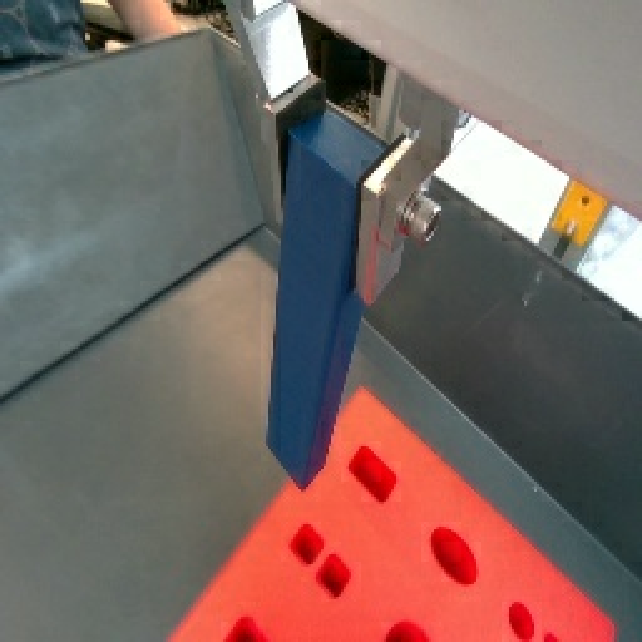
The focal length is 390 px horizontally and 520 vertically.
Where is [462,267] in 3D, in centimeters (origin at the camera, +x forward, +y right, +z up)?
(38.7, 14.8, 4.0)

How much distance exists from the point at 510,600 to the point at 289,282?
0.844 ft

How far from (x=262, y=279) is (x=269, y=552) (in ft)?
0.895

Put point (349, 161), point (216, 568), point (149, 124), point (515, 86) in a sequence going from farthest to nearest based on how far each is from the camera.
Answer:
point (149, 124), point (216, 568), point (349, 161), point (515, 86)

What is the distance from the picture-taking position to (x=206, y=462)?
36.1 cm

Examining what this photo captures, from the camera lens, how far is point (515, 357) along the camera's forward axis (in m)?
0.377

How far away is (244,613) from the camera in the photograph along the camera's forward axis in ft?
0.843

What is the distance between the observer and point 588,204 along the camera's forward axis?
0.345m

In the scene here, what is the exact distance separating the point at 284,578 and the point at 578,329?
290 millimetres

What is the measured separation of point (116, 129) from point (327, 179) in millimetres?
420

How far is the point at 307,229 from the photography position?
134 millimetres

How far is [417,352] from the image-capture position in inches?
17.36

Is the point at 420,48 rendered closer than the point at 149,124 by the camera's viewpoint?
Yes

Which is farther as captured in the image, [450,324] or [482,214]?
[450,324]

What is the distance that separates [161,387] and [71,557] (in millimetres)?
133

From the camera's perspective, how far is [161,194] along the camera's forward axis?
46.8cm

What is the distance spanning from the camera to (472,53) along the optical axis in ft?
0.225

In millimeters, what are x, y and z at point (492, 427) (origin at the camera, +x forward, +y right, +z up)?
(405, 186, -83)

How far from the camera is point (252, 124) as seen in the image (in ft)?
1.702

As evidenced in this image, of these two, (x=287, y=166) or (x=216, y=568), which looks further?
(x=216, y=568)

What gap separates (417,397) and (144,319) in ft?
1.019

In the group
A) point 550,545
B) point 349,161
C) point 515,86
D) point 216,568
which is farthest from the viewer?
point 550,545

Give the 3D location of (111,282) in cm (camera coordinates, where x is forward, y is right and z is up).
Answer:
(42.9, -22.3, 3.2)
